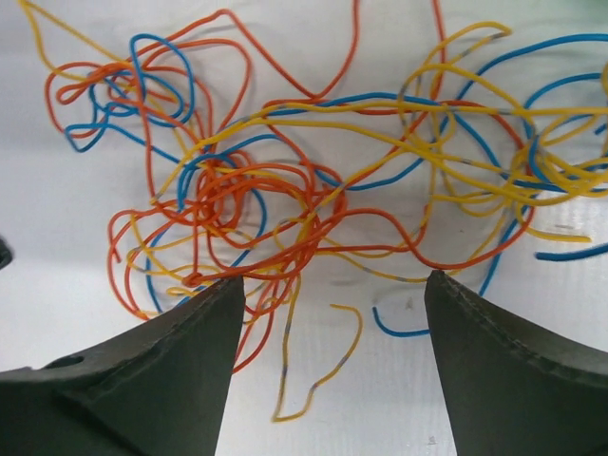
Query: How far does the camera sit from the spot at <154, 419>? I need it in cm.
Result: 7.8
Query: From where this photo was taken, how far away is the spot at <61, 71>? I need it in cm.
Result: 20.0
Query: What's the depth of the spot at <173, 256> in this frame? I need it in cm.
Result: 19.4
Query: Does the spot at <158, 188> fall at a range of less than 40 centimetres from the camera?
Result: Yes
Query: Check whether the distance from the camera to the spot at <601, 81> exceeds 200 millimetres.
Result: No
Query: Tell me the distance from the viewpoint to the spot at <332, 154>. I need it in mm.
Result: 164
